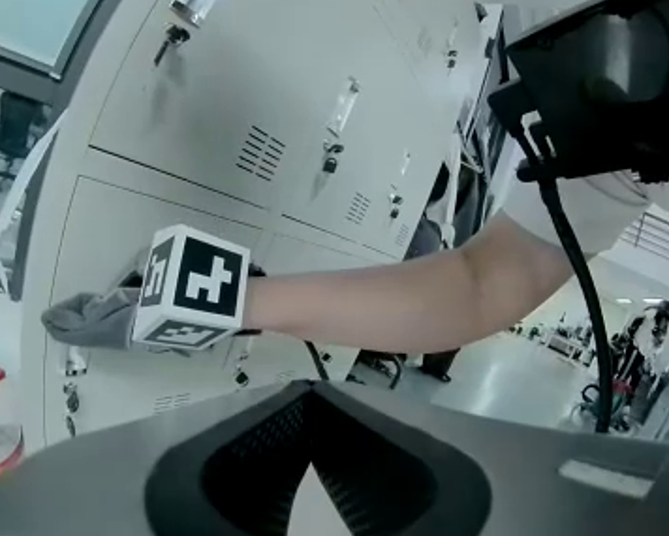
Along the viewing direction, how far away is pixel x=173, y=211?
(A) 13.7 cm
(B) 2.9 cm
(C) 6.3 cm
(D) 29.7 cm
D
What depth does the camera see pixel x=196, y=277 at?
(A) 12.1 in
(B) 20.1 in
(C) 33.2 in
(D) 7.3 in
D
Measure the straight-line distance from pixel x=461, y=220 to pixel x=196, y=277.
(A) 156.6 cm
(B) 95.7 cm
A
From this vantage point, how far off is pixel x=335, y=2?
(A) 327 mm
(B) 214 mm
A
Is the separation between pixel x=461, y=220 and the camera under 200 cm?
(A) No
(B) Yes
B
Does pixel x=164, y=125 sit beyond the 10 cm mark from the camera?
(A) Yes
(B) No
A
